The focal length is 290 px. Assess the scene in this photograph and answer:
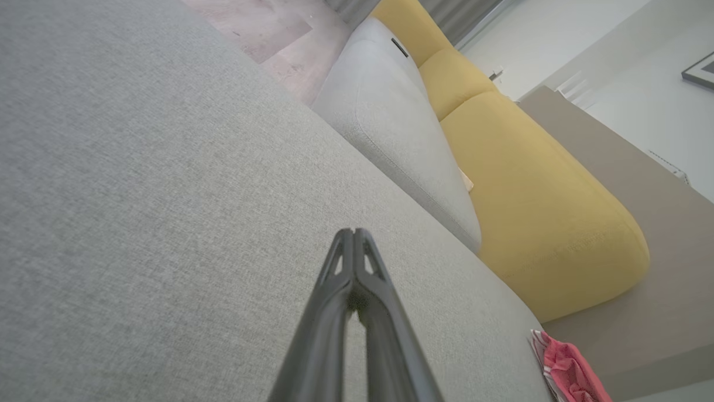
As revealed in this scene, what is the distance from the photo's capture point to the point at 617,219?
69.7 centimetres

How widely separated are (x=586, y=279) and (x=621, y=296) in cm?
17.0

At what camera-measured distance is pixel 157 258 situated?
5.64 inches

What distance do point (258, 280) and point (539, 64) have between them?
2259mm

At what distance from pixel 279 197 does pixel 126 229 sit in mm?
107

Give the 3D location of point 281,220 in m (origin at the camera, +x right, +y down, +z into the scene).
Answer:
(-0.058, 0.015, 0.217)

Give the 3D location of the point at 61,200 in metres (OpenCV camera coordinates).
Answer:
(-0.140, 0.000, 0.127)

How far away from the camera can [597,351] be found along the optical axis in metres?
0.76

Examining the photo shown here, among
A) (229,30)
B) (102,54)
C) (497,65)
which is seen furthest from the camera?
(497,65)

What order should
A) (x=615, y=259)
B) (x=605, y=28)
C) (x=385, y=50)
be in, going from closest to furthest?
(x=615, y=259)
(x=385, y=50)
(x=605, y=28)

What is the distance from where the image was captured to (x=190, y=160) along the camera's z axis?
0.625 feet

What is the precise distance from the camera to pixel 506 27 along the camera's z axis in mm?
2597

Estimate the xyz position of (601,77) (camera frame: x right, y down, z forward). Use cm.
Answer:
(141.8, -72.1, 165.2)

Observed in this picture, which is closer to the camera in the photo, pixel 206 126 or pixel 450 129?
pixel 206 126

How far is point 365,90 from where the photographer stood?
30.67 inches

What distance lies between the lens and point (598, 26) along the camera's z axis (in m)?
1.63

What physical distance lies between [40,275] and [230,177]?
0.12 meters

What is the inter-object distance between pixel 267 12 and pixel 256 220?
1819mm

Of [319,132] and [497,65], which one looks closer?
[319,132]

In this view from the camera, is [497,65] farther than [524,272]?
Yes

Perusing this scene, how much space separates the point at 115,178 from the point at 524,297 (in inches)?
37.32

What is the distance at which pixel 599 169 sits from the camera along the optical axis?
3.651 ft

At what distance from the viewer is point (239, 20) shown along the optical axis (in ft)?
4.21
